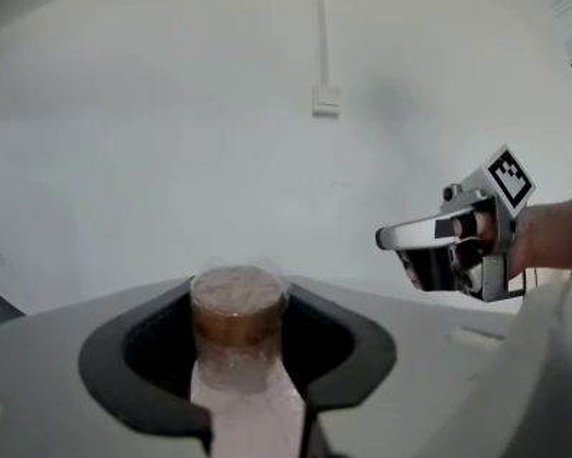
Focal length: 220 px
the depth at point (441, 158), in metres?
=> About 0.722 metres
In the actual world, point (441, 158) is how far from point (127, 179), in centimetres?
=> About 116.4 centimetres
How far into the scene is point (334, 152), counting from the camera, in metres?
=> About 0.685 metres
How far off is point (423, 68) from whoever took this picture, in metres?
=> About 0.641 metres
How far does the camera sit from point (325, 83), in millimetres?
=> About 630 millimetres
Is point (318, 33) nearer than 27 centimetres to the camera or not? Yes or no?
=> No
